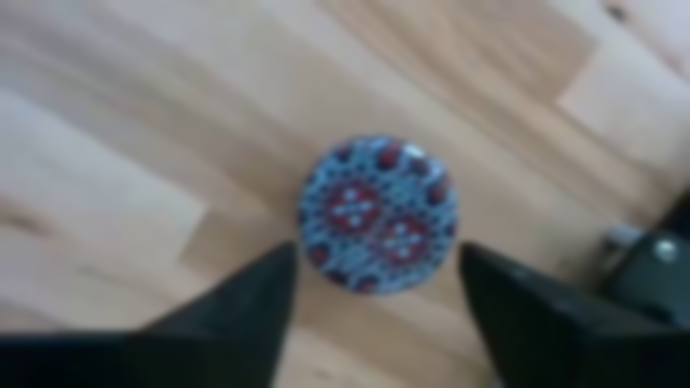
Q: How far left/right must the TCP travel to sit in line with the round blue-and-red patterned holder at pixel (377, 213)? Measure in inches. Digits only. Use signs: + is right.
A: -0.1
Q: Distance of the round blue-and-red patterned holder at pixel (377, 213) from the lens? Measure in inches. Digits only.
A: 4.5
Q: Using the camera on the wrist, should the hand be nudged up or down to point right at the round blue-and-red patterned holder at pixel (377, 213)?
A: up
